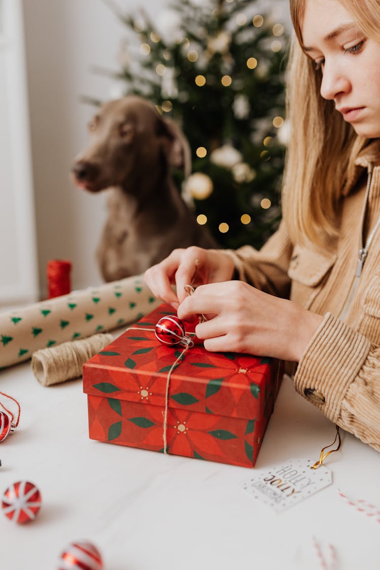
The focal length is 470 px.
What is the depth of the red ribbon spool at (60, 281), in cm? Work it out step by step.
Opposite edges: (59, 259), (59, 296)
Real size ≈ 8.8 cm
Size in the image = 296 - 259 = 37 px
Depth = focal length * real size / size in the image = 470 * 8.8 / 37 = 111.8 cm
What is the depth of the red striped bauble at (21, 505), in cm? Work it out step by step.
Opposite edges: (21, 480), (21, 525)
Real size ≈ 4.6 cm
Size in the image = 525 - 480 = 45 px
Depth = focal length * real size / size in the image = 470 * 4.6 / 45 = 48.0 cm
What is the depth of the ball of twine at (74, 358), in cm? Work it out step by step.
Opposite edges: (31, 363), (113, 339)
Real size ≈ 14.9 cm
Size in the image = sqrt((113 - 31)^2 + (363 - 339)^2) = 85 px
Depth = focal length * real size / size in the image = 470 * 14.9 / 85 = 82.4 cm
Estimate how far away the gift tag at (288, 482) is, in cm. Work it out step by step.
Opposite edges: (256, 499), (323, 466)
Real size ≈ 9.0 cm
Size in the image = sqrt((323 - 256)^2 + (499 - 466)^2) = 75 px
Depth = focal length * real size / size in the image = 470 * 9.0 / 75 = 56.4 cm
